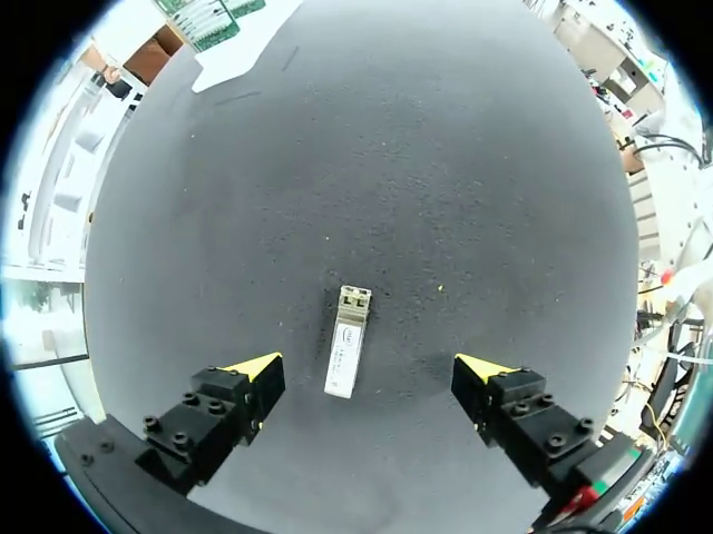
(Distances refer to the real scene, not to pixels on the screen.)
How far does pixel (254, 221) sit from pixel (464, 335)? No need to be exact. 13 cm
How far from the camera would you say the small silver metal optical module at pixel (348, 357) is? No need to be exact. 10 cm
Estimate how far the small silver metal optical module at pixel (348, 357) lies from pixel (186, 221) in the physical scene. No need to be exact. 14 cm
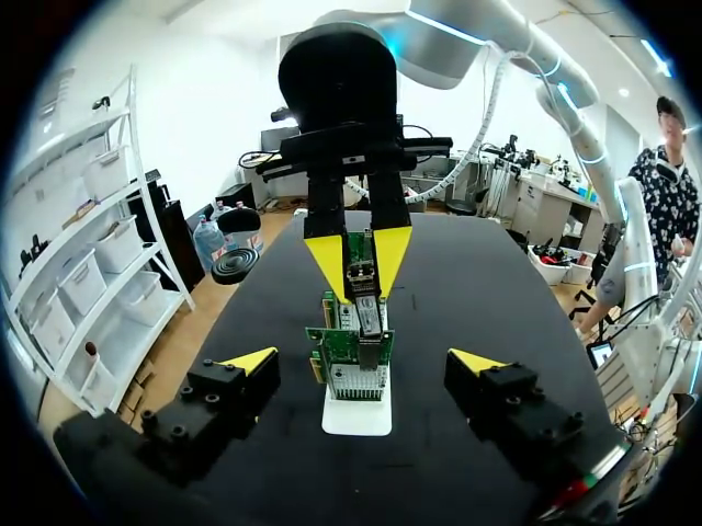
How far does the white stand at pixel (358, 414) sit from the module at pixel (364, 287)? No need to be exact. 19 cm
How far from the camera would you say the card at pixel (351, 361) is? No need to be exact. 18 cm
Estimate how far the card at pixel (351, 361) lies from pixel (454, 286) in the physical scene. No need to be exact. 31 cm
